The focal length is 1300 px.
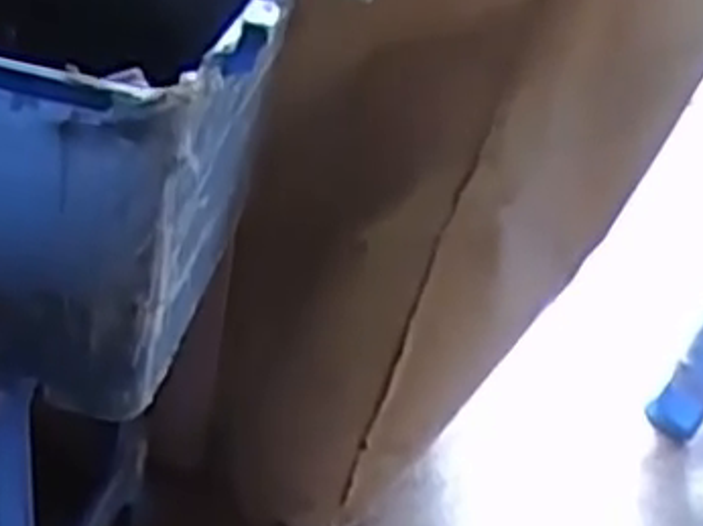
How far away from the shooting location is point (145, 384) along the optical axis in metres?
0.854

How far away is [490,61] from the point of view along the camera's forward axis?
43.10 inches

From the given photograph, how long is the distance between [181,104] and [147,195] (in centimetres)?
6.4

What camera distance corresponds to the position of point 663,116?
1.164 meters

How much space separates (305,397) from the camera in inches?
52.25

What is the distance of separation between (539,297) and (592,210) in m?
0.137

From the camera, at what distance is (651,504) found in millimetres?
1537

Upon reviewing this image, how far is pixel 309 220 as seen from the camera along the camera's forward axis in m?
1.212

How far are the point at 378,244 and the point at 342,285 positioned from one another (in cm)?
6.9

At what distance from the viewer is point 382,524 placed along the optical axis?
142.0 centimetres

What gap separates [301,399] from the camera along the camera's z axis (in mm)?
1331

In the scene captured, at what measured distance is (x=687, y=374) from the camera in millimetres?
1544

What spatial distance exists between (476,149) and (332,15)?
0.198 metres

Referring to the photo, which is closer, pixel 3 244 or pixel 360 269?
pixel 3 244

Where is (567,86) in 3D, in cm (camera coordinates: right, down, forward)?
(18.1, -15.0, 112.7)

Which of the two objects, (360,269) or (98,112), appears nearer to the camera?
(98,112)

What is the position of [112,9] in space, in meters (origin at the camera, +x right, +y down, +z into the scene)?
(-0.187, -0.200, 1.008)

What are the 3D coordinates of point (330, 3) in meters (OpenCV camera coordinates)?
(-0.016, -0.202, 1.013)

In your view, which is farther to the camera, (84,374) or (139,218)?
(84,374)

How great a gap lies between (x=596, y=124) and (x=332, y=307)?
11.85 inches

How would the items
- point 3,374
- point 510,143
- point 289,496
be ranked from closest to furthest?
point 3,374
point 510,143
point 289,496

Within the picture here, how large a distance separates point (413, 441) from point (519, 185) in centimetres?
33.4

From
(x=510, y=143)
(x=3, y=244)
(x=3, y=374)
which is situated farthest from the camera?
(x=510, y=143)
